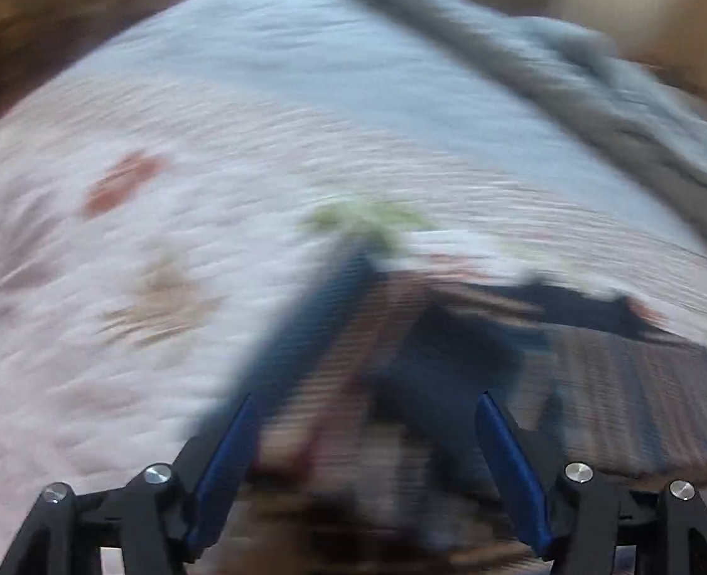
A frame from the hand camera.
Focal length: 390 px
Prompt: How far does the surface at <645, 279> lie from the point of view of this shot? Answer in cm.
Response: 43.5 cm from the camera.

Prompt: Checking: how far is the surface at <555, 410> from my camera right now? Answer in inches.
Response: Somewhere near 10.2 in.

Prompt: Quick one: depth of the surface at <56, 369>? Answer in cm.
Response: Maybe 18.7 cm.

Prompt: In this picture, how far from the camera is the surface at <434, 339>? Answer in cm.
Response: Around 27.1 cm.

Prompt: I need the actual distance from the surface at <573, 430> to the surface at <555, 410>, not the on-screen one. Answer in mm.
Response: Approximately 23 mm.

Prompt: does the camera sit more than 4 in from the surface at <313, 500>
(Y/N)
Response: Y.

